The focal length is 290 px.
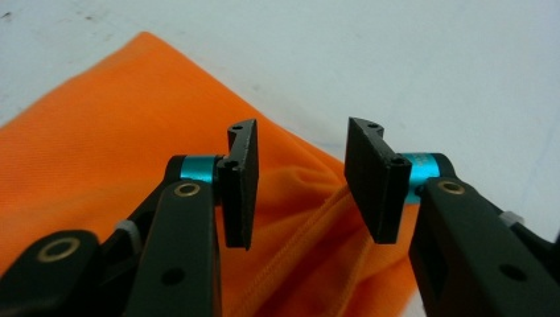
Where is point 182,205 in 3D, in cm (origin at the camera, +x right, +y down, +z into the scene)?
(-2.3, 1.1, 6.8)

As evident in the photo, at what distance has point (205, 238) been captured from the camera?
58 millimetres

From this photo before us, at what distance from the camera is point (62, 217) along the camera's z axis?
0.13 metres

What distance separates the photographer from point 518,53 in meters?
0.17

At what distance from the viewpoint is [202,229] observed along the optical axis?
0.199 feet

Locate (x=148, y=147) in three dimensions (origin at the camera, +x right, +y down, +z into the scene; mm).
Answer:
(-70, -6, 153)

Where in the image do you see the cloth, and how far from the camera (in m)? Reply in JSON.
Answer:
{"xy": [131, 132], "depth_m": 0.156}

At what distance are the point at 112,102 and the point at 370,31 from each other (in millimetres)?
164

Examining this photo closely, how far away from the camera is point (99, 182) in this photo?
144 millimetres

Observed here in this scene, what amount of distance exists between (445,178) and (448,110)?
99mm

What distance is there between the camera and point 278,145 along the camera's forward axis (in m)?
0.15

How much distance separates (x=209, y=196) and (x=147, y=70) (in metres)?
0.14

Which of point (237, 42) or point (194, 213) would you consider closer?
point (194, 213)

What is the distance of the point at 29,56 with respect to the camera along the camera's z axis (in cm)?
20.9

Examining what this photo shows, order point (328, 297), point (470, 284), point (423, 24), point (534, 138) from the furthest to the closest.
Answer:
point (423, 24), point (534, 138), point (328, 297), point (470, 284)

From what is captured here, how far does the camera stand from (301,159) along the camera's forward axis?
0.14 metres

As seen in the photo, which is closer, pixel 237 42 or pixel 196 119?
pixel 196 119

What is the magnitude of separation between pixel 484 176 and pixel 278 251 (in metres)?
0.11
